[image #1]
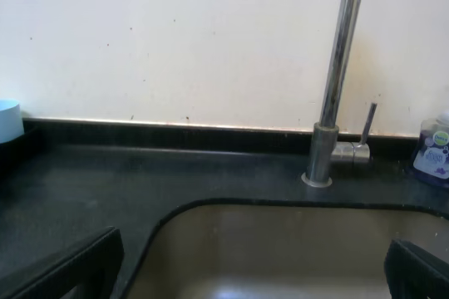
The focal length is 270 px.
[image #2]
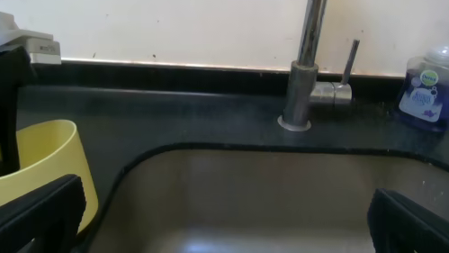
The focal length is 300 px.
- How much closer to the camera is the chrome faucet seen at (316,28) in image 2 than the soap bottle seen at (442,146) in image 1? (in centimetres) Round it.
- 6 centimetres
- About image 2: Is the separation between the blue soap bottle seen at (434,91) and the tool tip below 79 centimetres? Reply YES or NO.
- YES
